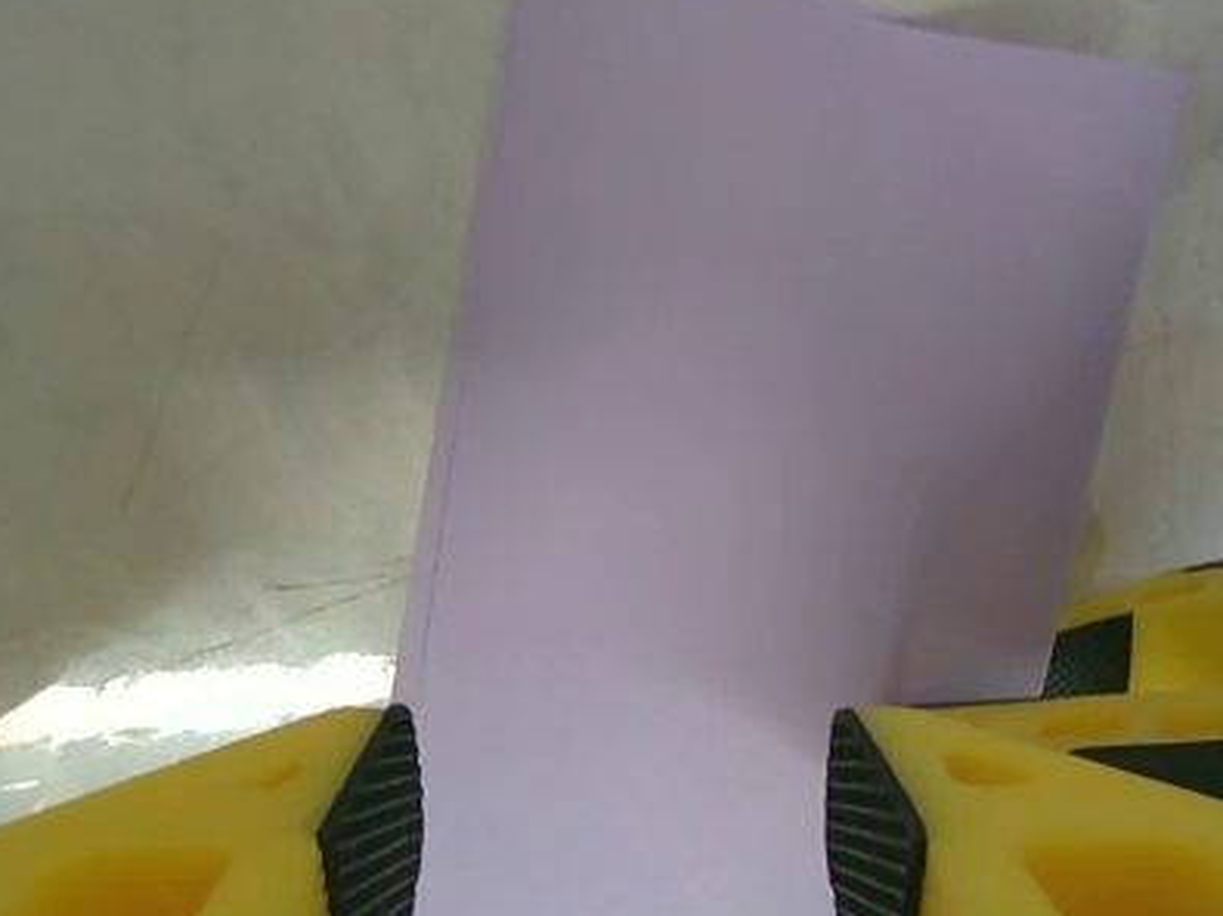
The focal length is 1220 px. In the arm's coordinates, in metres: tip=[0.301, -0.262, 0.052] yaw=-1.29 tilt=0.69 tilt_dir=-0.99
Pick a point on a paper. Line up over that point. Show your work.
Paper: pixel (803, 273)
Where the gripper would land: (404, 602)
Offset right in the image ≈ 0.052 m
Offset up in the image ≈ 0.026 m
Image right, in the arm's axes = (cos(yaw), sin(yaw)) = (cos(-1.29), sin(-1.29)) = (0.277, -0.961)
Image up, in the arm's axes = (-sin(yaw), cos(yaw)) = (0.961, 0.277)
Move = offset right × image right + offset up × image up = 0.052 × (0.277, -0.961) + 0.026 × (0.961, 0.277) = (0.039, -0.043) m
Target = tip + move = (0.301, -0.262) + (0.039, -0.043) = (0.340, -0.305) m
Distance to move = √(0.039² + (-0.043)²) = 0.058 m
Lined up to begin with (within 0.02 m)? 0.058 ≥ 0.02, so no
